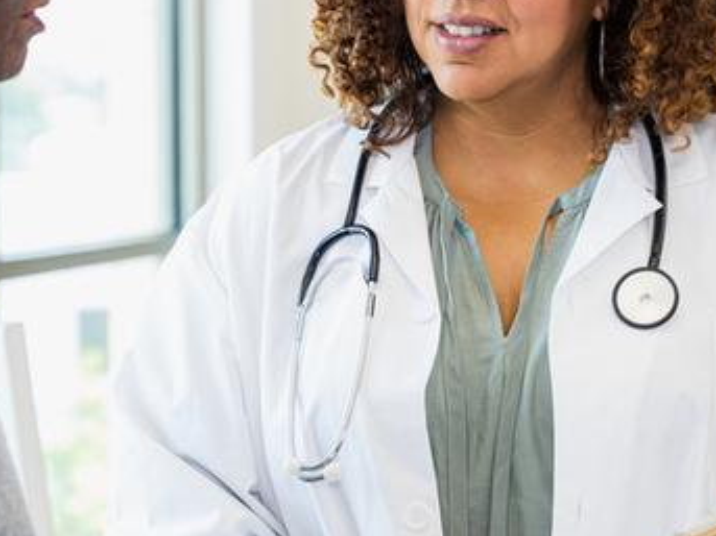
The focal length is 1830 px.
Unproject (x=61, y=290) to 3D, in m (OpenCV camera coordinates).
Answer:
(-0.60, 0.05, 3.71)

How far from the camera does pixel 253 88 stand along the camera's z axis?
445cm

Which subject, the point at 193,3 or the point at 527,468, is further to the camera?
the point at 193,3

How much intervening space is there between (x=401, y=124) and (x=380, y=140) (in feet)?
0.10

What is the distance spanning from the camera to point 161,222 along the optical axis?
437 cm

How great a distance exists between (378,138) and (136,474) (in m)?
0.37

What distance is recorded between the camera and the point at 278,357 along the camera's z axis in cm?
157

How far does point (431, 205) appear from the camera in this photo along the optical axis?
164 centimetres

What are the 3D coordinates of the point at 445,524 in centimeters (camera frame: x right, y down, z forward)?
(7, 21, 152)

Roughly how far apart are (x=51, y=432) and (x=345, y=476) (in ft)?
7.04

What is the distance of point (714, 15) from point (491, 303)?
0.33 meters

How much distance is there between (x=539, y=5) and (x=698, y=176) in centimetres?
21

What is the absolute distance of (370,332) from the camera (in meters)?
1.55

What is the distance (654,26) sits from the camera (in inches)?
63.2

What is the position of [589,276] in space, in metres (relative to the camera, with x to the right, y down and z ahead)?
(0.20, 0.01, 1.56)

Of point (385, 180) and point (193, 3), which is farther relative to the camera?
point (193, 3)

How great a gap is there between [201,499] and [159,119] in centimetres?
287

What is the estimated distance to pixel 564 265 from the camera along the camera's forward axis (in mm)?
1570

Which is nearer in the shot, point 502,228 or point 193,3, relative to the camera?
point 502,228

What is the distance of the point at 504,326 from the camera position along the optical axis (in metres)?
1.58

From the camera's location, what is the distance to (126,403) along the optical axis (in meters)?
1.60
